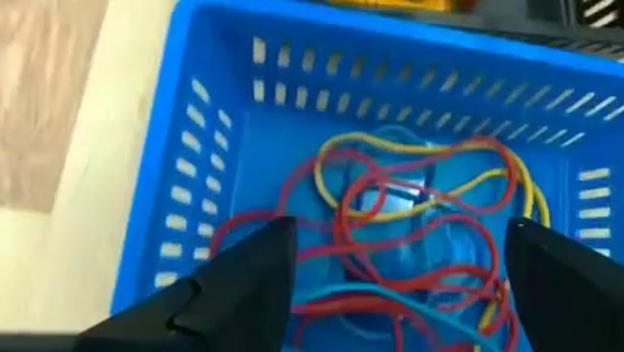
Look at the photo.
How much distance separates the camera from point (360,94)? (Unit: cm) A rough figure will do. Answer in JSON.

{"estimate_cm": 15}

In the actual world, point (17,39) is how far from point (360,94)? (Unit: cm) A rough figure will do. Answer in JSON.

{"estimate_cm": 12}

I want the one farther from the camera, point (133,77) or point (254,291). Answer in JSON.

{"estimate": "point (133,77)"}

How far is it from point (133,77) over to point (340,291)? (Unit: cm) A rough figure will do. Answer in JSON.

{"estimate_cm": 10}

